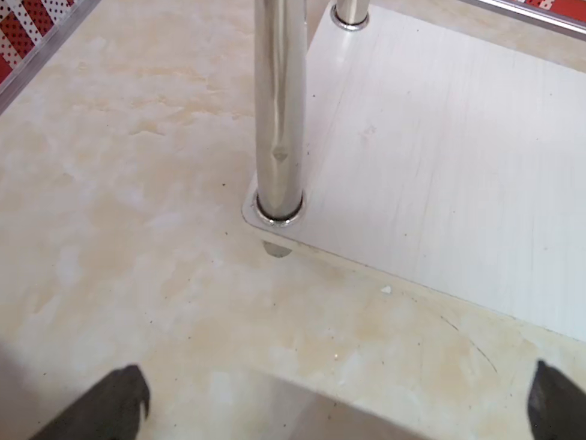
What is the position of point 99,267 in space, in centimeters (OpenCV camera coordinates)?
(-12.9, 2.7, 29.3)

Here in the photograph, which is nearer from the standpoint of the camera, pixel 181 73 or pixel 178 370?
pixel 178 370

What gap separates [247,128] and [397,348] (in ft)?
0.637

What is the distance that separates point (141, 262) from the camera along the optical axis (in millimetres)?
294

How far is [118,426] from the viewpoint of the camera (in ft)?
0.333

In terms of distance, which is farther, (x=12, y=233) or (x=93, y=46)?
(x=93, y=46)

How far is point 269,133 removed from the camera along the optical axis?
0.537ft

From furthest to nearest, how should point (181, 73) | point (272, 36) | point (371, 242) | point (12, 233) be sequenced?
1. point (181, 73)
2. point (12, 233)
3. point (371, 242)
4. point (272, 36)

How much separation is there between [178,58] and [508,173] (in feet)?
0.945

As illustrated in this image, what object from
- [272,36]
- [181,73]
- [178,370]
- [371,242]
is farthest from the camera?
[181,73]

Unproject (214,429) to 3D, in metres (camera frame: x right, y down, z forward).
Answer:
(-0.044, 0.112, 0.262)

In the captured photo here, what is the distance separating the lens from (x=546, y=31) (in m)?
0.395

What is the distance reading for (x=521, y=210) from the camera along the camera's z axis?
246 millimetres

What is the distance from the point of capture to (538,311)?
8.82 inches

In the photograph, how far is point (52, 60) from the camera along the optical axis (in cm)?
35.1

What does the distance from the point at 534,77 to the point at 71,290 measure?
0.359 m

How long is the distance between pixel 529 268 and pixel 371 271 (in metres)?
0.094

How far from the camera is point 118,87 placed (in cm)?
34.5

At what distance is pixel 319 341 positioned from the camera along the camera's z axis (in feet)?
0.920

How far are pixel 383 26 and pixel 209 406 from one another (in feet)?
0.899

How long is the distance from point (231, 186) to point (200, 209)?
0.091 feet

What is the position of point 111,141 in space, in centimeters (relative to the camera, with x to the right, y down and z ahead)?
(-14.0, -6.0, 32.7)

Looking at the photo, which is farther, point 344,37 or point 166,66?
point 166,66
